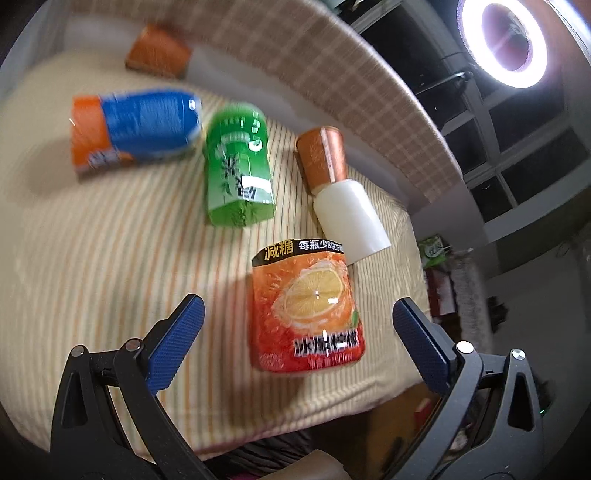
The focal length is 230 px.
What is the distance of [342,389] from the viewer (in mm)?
217

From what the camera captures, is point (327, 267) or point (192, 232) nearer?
point (327, 267)

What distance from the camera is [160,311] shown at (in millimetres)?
146

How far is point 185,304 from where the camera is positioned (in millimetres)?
93

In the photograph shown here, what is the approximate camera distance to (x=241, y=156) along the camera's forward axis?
0.603 feet

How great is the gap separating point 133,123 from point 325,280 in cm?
19.4

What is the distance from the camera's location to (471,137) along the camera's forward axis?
1191 millimetres

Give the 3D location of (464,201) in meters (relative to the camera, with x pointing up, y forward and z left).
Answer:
(0.109, 0.593, -0.556)

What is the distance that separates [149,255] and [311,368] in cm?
14.9

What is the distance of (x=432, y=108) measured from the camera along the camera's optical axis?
108.1cm

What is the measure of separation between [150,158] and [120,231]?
82 mm

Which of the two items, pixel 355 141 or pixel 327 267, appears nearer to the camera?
pixel 327 267

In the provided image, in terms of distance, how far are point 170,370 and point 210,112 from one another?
30.6cm

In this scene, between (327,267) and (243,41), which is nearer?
(327,267)

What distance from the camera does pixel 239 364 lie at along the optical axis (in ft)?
0.548

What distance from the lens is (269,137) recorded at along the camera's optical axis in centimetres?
31.7

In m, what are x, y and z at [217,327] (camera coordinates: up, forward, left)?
(-0.077, 0.171, 0.065)
